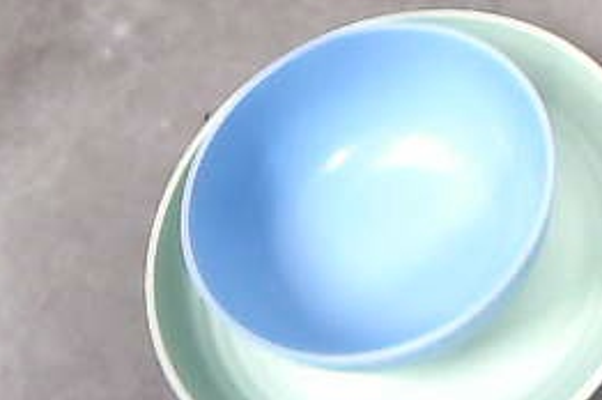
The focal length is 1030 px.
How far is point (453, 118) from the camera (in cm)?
42.4
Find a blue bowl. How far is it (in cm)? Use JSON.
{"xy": [368, 196], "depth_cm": 42.3}
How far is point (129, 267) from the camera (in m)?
0.45
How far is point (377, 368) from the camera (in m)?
0.36
